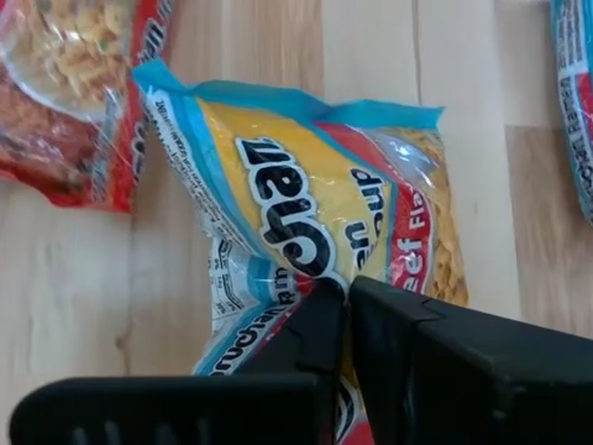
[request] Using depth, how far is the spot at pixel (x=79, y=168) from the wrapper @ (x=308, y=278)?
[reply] The vector from the spot at pixel (x=79, y=168) to the wrapper @ (x=308, y=278) has a length of 3.2 in.
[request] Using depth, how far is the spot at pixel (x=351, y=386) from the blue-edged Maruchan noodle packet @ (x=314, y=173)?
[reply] The vector from the spot at pixel (x=351, y=386) to the blue-edged Maruchan noodle packet @ (x=314, y=173) has a length of 2.0 in.
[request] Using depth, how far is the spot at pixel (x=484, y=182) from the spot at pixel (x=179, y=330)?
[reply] The vector from the spot at pixel (x=484, y=182) to the spot at pixel (x=179, y=330) has a length of 5.7 in.
